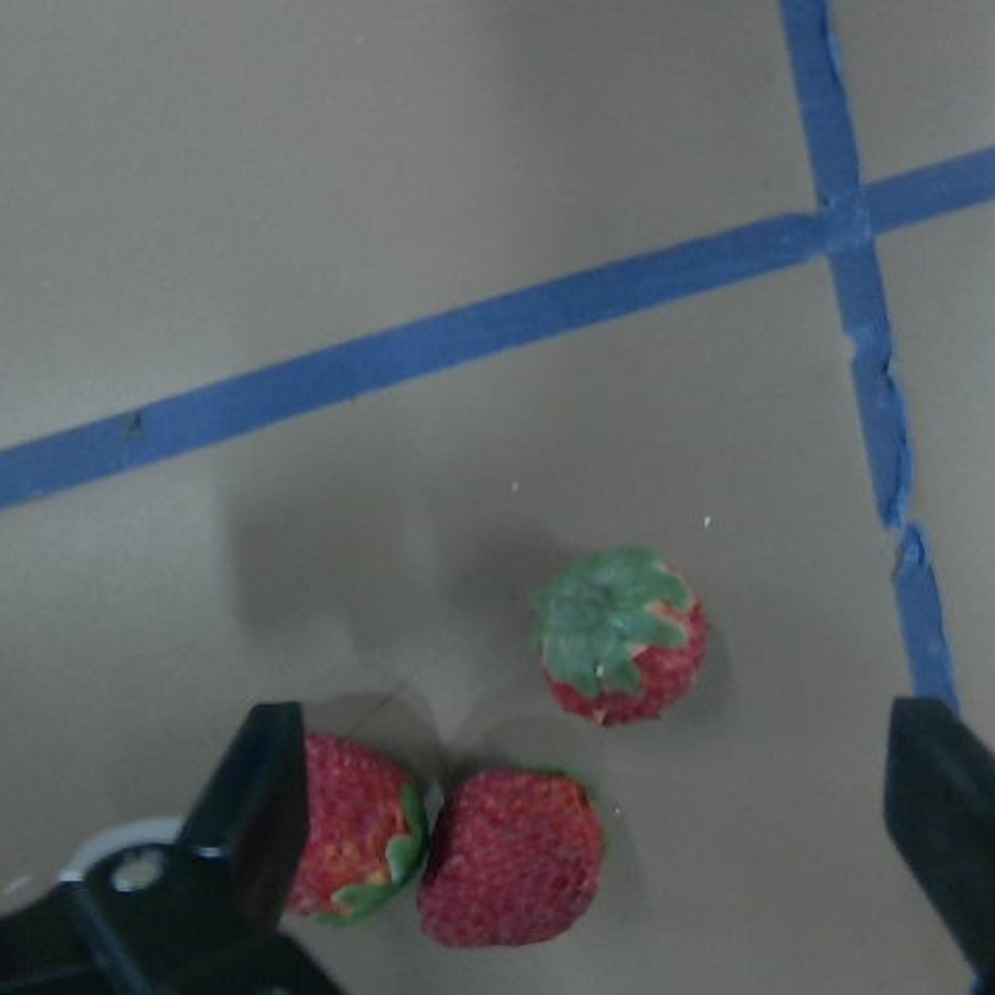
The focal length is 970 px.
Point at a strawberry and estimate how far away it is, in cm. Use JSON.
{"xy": [519, 838], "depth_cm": 17.2}
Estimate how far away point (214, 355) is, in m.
0.172
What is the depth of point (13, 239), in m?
0.163
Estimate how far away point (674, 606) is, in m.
0.169
